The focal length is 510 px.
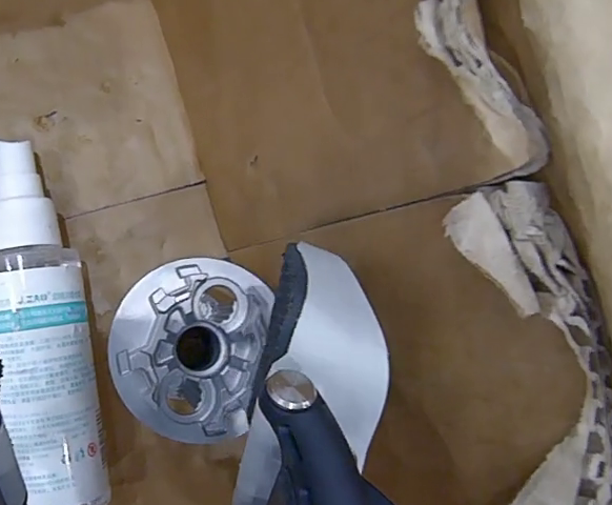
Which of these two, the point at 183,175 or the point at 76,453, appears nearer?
the point at 76,453

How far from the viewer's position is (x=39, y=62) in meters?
0.19

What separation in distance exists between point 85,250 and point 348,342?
13.7cm

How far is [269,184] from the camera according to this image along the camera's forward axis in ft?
0.49

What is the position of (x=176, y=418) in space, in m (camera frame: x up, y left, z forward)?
(-0.051, 0.040, 0.147)

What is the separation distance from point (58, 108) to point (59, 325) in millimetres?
90

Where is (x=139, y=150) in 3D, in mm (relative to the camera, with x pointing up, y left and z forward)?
(41, 69, 199)

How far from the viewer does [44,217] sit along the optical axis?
164 mm

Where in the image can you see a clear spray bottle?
(39, 351)

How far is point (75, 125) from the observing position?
0.624ft

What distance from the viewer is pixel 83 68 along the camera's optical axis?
0.630 ft

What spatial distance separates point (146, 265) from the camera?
0.648 ft

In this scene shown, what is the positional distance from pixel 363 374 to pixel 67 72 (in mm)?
172

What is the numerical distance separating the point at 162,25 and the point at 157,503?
195mm

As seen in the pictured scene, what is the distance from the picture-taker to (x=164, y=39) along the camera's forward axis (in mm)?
204

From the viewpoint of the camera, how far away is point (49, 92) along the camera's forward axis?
0.19 metres
